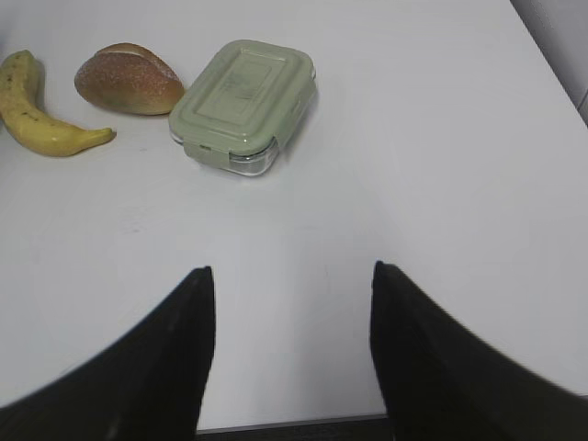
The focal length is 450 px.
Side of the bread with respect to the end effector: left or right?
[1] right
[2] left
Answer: [2]
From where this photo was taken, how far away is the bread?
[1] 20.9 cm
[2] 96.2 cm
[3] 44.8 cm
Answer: [3]
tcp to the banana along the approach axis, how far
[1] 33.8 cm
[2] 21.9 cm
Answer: [1]
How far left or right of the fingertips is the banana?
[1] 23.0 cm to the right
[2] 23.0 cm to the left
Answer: [2]
